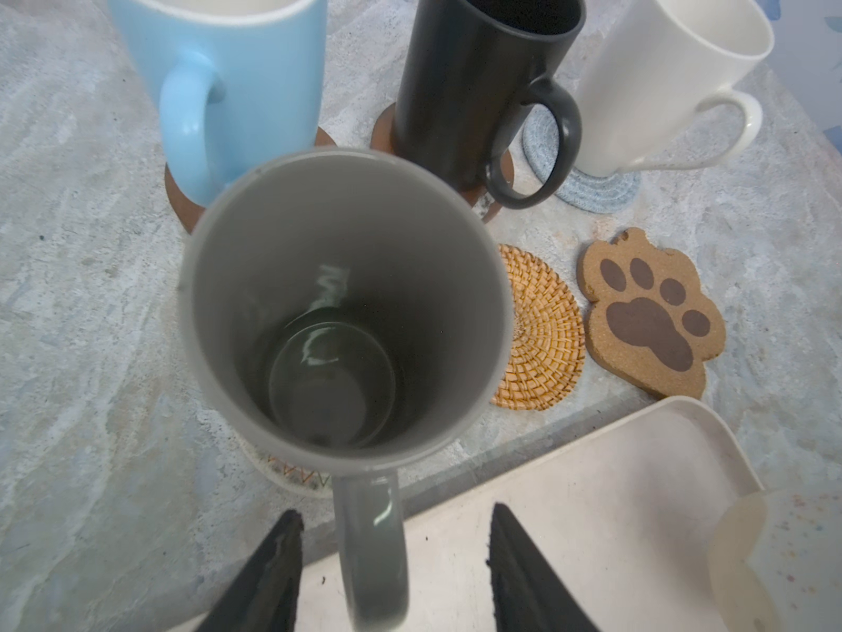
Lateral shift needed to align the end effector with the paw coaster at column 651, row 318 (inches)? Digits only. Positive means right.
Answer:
7.4
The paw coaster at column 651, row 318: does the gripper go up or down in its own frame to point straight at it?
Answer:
down
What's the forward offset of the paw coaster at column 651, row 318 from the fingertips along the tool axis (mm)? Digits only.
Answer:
162
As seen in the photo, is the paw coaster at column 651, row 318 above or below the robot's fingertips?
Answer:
above
